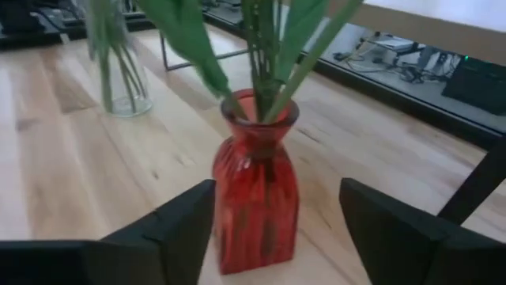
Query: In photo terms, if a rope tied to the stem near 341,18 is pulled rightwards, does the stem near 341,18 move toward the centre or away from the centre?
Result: Away from the centre.
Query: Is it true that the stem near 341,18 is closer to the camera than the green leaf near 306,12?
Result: Yes.
